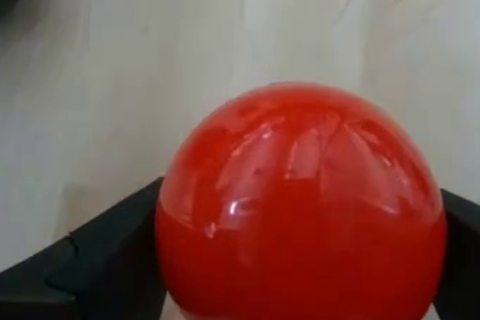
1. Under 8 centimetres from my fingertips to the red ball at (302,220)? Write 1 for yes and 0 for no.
1
